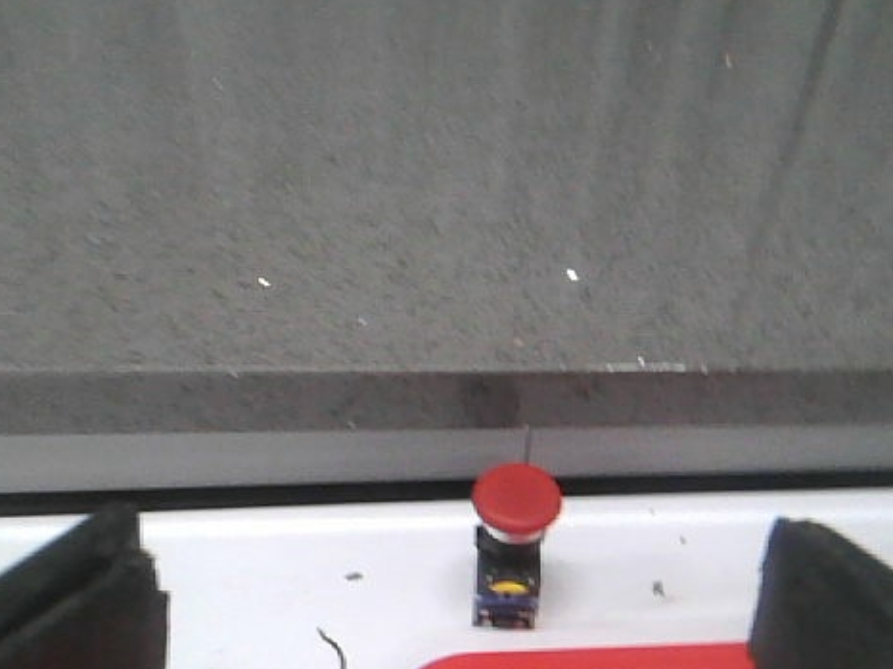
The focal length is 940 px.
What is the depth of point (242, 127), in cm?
62.5
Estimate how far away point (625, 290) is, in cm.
49.4
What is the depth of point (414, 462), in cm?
48.7
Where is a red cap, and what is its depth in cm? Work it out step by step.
Location: (516, 497)
Edges: (472, 500), (560, 500)
Apparent size = 560 - 472 = 88 px
Real size ≈ 3.8 cm
Distance = focal length · real size / apparent size = 940 · 3.8 / 88 = 40.6 cm
